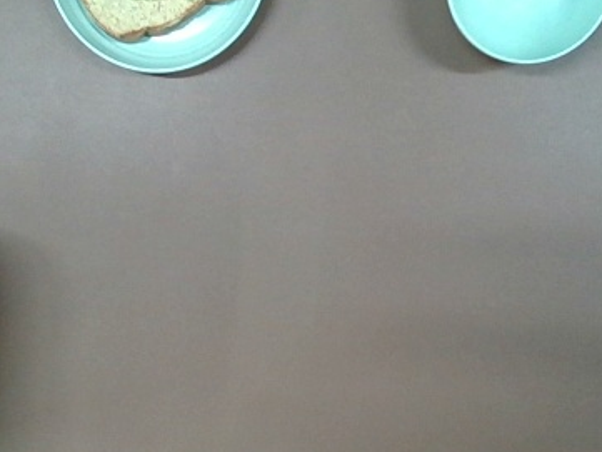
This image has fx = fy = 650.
How much distance separates the camera from the point at <536, 112>?
approx. 0.604m
For the log: distance between the point at <396, 312> and the point at <536, 112>?
approx. 0.224m
Range to the point at <469, 169>?
approx. 0.611m
From this vantage point, how far off is the point at <531, 304>?
approx. 0.624m
